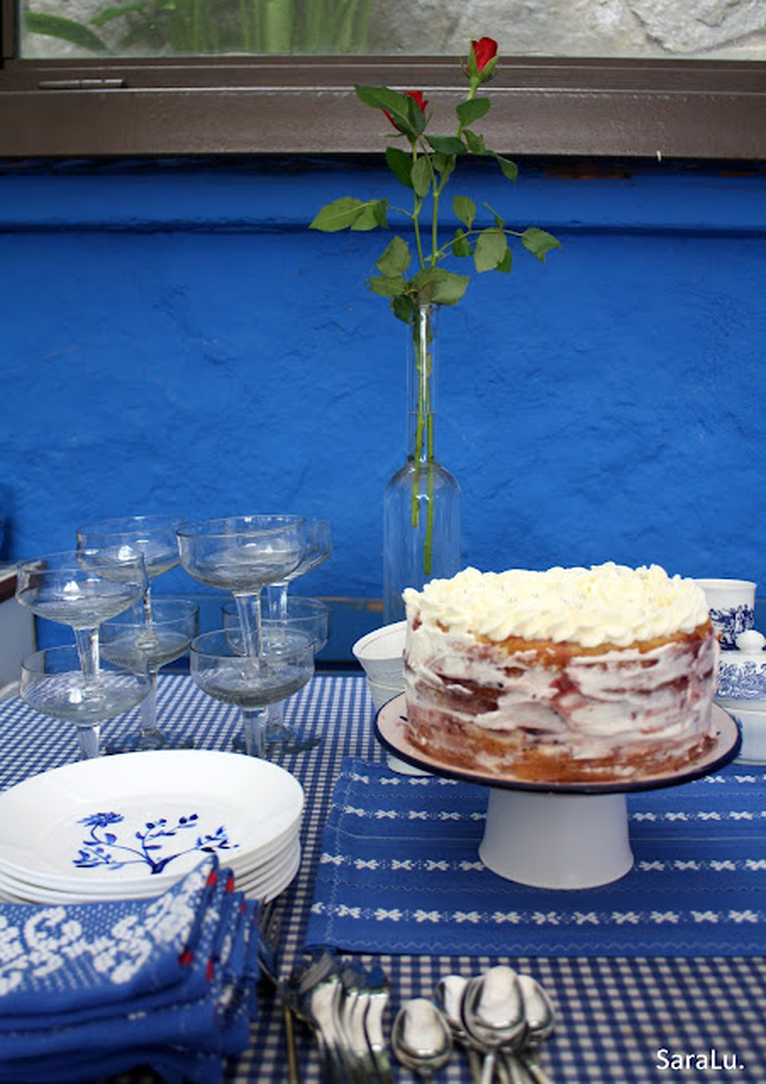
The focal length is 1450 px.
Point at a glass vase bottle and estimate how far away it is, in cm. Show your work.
Position in the image: (421, 485)
Edges: (400, 620), (427, 305)
Apparent span = sqrt((427 - 400)^2 + (620 - 305)^2) = 316 px
Real span: about 32.1 cm
Distance from the camera = focal length * real span / apparent span = 1450 * 32.1 / 316 = 147.3 cm
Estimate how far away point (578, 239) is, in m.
1.929
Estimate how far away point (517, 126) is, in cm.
183.1
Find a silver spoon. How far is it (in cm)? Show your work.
Position in the image: (421, 1037)
Edges: (414, 998), (429, 1079)
Apparent span = sqrt((429 - 414)^2 + (1079 - 998)^2) = 82 px
Real span: about 5.2 cm
Distance from the camera = focal length * real span / apparent span = 1450 * 5.2 / 82 = 92.0 cm
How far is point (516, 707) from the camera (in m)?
1.047
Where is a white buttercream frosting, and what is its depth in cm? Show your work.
Position in the image: (563, 603)
Edges: (407, 603), (705, 603)
Apparent span = 705 - 407 = 298 px
Real span: about 22.6 cm
Distance from the camera = focal length * real span / apparent span = 1450 * 22.6 / 298 = 110.0 cm
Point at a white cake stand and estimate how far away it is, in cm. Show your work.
Position in the image: (555, 812)
Edges: (382, 744), (727, 761)
Apparent span = sqrt((727 - 382)^2 + (761 - 744)^2) = 345 px
Real span: about 25.9 cm
Distance from the camera = focal length * real span / apparent span = 1450 * 25.9 / 345 = 108.9 cm
